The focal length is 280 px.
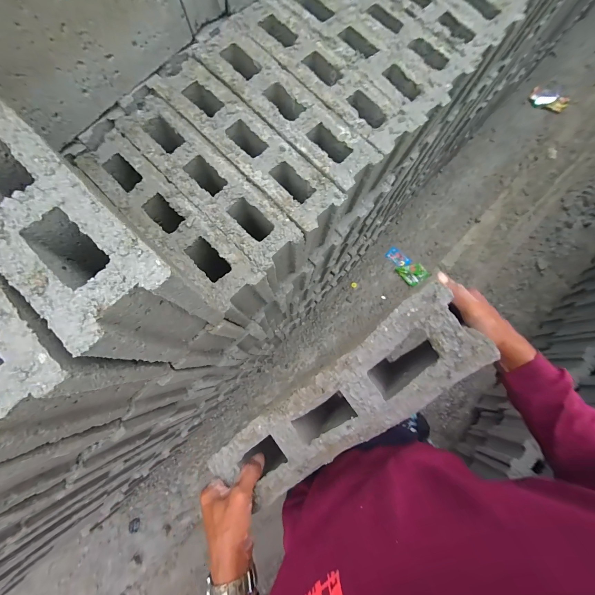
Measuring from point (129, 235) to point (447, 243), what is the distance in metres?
1.626

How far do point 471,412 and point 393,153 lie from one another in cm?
124.9

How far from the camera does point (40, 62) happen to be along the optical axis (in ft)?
1.346

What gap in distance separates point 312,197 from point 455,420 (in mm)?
1326

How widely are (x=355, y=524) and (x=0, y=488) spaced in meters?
0.347

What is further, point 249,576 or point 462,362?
point 249,576

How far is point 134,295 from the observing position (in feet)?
0.791

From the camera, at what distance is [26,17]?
1.218 feet

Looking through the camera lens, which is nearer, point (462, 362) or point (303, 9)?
point (462, 362)

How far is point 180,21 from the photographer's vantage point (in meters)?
0.510

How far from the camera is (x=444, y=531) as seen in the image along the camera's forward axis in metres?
0.223

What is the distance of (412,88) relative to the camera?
1.756 ft

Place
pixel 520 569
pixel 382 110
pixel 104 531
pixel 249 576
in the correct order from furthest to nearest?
pixel 104 531 > pixel 382 110 > pixel 249 576 > pixel 520 569

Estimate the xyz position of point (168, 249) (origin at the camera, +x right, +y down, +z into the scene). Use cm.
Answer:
(-21.0, -7.9, 45.2)

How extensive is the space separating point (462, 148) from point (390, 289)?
992mm

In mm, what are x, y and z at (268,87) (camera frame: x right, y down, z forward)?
(-52, -378, 498)

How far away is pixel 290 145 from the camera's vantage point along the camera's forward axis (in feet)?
1.593

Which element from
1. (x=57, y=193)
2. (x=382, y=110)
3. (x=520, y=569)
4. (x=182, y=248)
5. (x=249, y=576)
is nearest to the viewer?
(x=520, y=569)

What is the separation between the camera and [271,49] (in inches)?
20.38

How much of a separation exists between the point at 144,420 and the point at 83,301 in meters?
0.315

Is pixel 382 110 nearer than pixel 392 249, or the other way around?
pixel 382 110

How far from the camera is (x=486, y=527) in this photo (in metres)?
0.215

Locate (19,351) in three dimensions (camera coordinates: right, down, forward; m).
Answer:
(-0.218, 0.043, 0.217)
